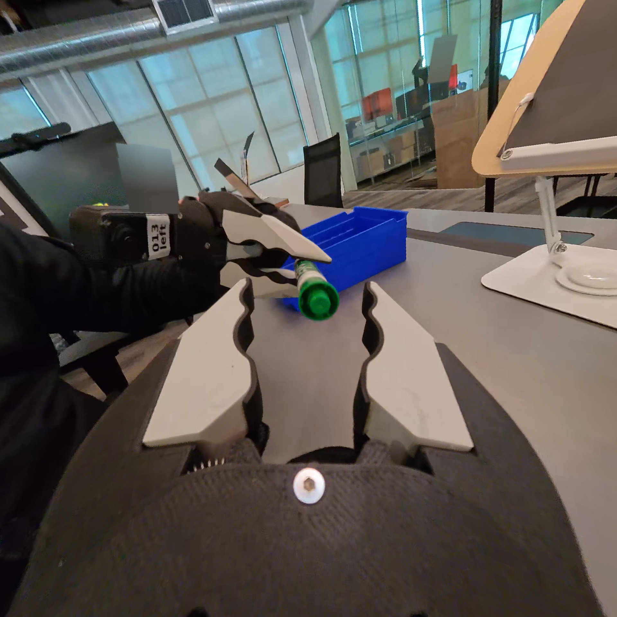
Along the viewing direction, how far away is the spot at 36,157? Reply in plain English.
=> From where the picture was taken, the spot at 36,157 is about 2.70 m away.
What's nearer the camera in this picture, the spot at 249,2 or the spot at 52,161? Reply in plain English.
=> Of the spot at 249,2 and the spot at 52,161, nearest the camera position is the spot at 52,161.
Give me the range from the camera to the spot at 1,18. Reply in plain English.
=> From where the picture was taken, the spot at 1,18 is about 2.92 m away.
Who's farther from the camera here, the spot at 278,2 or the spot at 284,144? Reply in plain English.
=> From the camera's viewpoint, the farther of the spot at 278,2 and the spot at 284,144 is the spot at 284,144.
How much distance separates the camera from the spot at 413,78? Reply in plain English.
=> Measured from the camera, the spot at 413,78 is 4.65 m away.
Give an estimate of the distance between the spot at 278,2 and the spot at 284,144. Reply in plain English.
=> The spot at 284,144 lies at a distance from the spot at 278,2 of about 1.74 m.
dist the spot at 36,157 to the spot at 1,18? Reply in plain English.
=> In the real scene, the spot at 36,157 and the spot at 1,18 are separated by 1.81 m, point to point.
